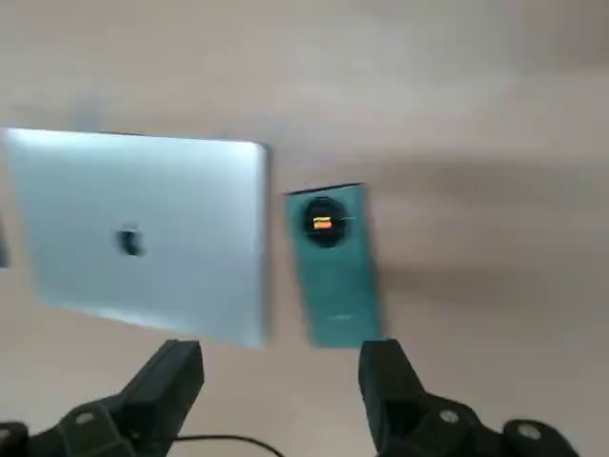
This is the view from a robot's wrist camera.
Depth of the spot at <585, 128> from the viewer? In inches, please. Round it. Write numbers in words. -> Ten inches
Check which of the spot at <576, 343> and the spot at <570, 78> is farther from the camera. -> The spot at <576, 343>
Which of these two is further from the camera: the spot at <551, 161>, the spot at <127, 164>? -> The spot at <127, 164>
